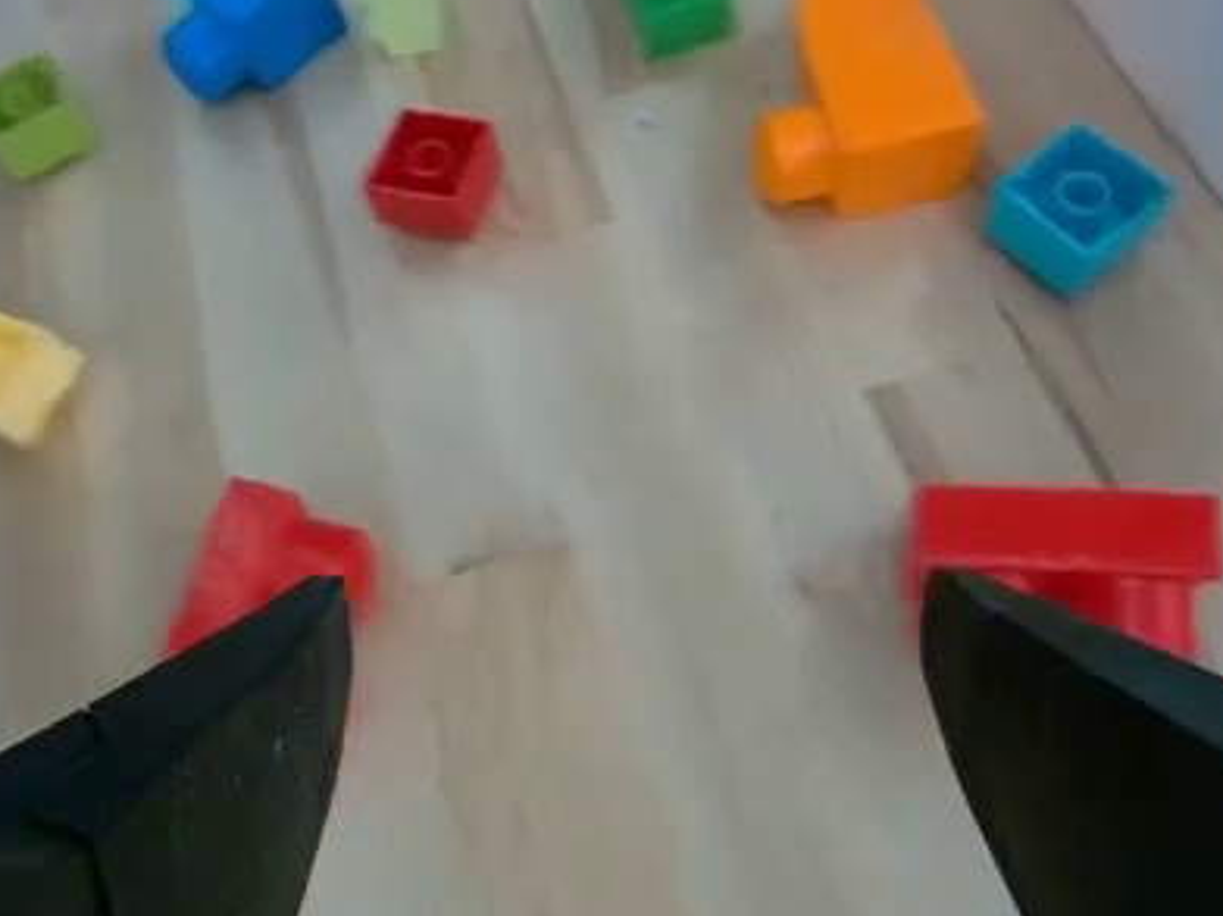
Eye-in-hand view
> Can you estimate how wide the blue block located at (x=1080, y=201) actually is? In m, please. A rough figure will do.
0.04 m
